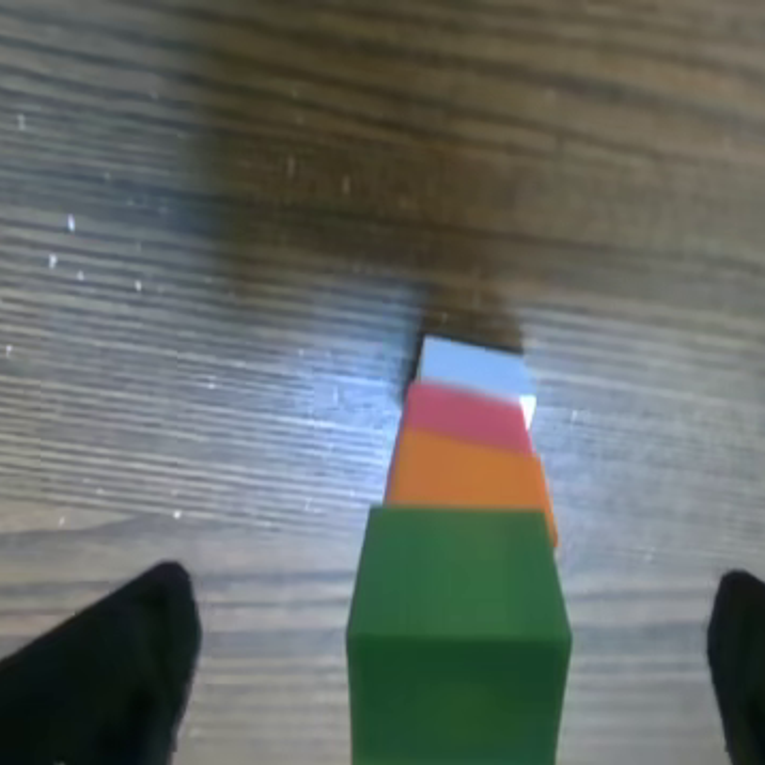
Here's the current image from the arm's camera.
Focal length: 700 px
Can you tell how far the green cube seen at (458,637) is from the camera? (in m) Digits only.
0.081
